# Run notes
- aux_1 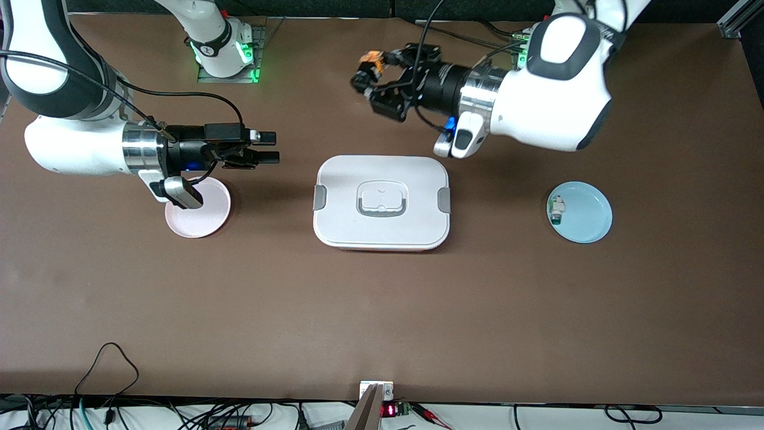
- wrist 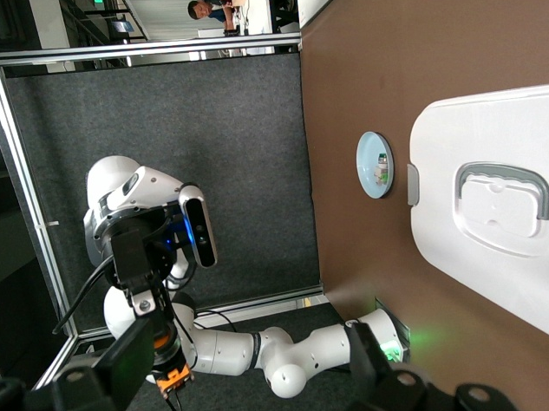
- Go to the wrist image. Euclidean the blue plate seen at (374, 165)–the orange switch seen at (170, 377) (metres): 0.74
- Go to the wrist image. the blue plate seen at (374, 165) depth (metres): 0.92
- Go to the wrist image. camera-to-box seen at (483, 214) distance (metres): 0.38
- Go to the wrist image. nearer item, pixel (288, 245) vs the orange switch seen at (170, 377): orange switch seen at (170, 377)
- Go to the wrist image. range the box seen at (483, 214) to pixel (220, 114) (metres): 1.28
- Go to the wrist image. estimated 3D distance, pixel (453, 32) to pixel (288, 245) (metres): 1.24
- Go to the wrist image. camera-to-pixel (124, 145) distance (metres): 1.46
